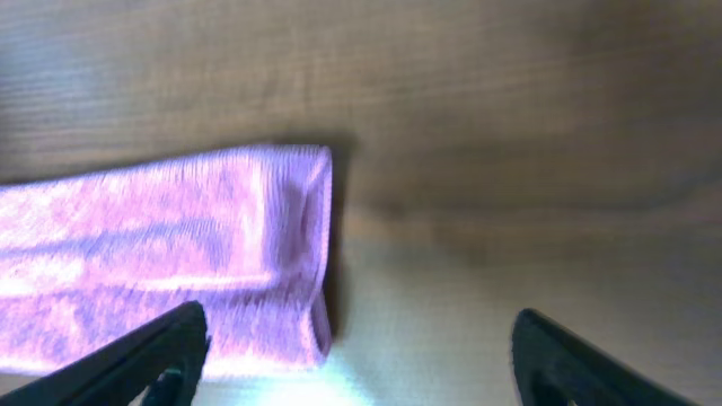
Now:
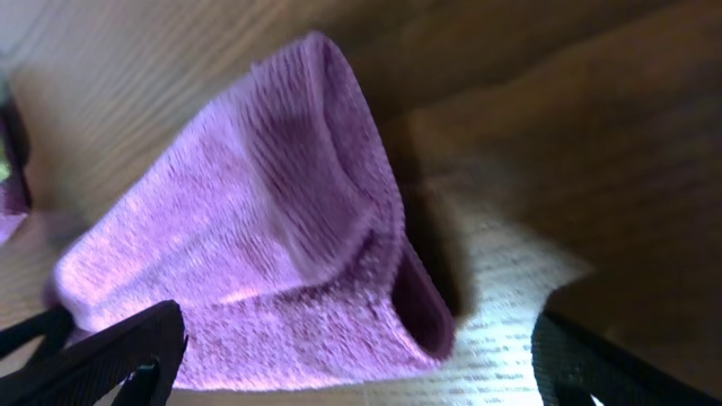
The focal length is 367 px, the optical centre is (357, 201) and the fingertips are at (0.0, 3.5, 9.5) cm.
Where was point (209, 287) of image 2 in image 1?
[158, 266]
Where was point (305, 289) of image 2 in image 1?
[243, 290]
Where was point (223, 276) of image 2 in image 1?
[177, 261]
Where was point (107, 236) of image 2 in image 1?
[50, 199]
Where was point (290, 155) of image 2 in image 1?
[287, 207]
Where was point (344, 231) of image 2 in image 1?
[290, 260]
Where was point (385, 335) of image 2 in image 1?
[303, 333]
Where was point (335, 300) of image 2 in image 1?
[271, 302]
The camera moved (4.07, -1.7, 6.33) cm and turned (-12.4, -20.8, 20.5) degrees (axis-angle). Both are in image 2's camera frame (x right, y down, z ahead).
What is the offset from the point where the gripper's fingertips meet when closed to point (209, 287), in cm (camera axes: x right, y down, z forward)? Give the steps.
In image 1: (158, 266)
Lens distortion: small
With the camera's turn undone = (158, 266) rotated by (12.4, 20.8, -20.5) degrees = (325, 219)
Parallax in x = 325 - 209 = 116 px
Pixels from centre = 325 - 357 = -32 px
Depth = (focal length * move right - pixels from centre * move ahead) / parallax = (367 * 4.07 - (-32) * 6.33) / 116 = (1493.69 - (-202.56)) / 116 = 1696.25 / 116 = 14.6 cm
Right of the camera = (x - centre x) * depth / focal length = (209 - 357) * 14.6 / 367 = -5.9 cm
Down from the camera = (y - centre y) * depth / focal length = (287 - 201) * 14.6 / 367 = 3.4 cm
From the fingertips = (right, down, depth) - fingertips = (-5.9, 3.4, 14.6) - (0.0, 3.5, 9.5) = (-5.9, -0.1, 5.1) cm
If I closed now, would that point be between the fingertips? no
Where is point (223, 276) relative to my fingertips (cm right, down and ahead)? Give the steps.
In image 1: (177, 261)
Lens distortion: small
With the camera's turn undone = (177, 261) rotated by (12.4, 20.8, -20.5) degrees = (338, 210)
Parallax in x = 338 - 223 = 115 px
Pixels from centre = 338 - 357 = -19 px
Depth = (focal length * move right - pixels from centre * move ahead) / parallax = (367 * 4.07 - (-19) * 6.33) / 115 = (1493.69 - (-120.27)) / 115 = 1613.96 / 115 = 14.0 cm
Right of the camera = (x - centre x) * depth / focal length = (223 - 357) * 14.0 / 367 = -5.1 cm
Down from the camera = (y - centre y) * depth / focal length = (276 - 201) * 14.0 / 367 = 2.9 cm
From the fingertips = (right, down, depth) - fingertips = (-5.1, 2.9, 14.0) - (0.0, 3.5, 9.5) = (-5.1, -0.6, 4.5) cm
If I closed now, would that point be between the fingertips? no
